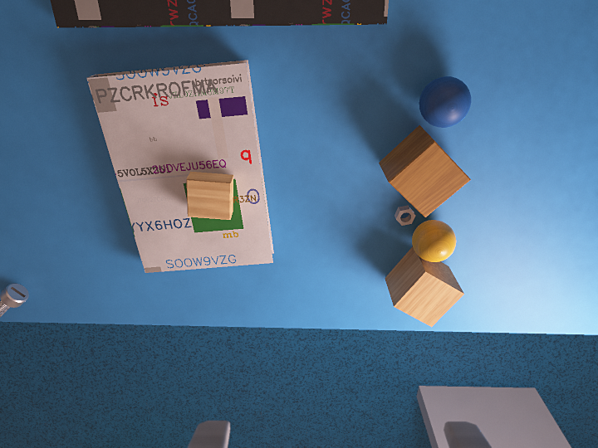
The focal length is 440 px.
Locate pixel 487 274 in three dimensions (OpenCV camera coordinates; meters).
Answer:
(0.195, 0.052, 0.456)

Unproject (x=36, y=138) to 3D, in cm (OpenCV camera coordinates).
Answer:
(-23.0, -7.5, 38.6)

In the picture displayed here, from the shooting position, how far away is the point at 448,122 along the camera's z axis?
1.134 feet

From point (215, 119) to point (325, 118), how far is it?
0.093m

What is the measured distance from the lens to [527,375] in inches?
59.06

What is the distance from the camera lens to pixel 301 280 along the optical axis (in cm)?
45.8

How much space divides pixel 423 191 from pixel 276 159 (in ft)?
0.428

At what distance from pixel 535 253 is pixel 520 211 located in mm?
54

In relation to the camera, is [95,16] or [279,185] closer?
[95,16]

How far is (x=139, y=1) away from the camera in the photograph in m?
0.321

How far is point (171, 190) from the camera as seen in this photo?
0.389m

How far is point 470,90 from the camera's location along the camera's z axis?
369mm

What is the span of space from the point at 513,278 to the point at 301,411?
50.91 inches

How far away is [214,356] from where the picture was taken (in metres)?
1.447

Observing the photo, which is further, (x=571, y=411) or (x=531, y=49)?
(x=571, y=411)

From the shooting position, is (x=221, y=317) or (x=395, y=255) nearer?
(x=395, y=255)

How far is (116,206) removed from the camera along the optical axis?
417 mm

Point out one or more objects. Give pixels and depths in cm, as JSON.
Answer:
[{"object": "bolt", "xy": [12, 297], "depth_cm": 44.0}, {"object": "ball", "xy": [444, 102], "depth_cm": 33.6}, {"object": "nut", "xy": [407, 219], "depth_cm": 42.1}, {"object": "book", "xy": [176, 143], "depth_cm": 36.9}, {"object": "cube", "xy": [423, 288], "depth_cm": 40.6}, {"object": "block", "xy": [209, 195], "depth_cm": 37.2}]
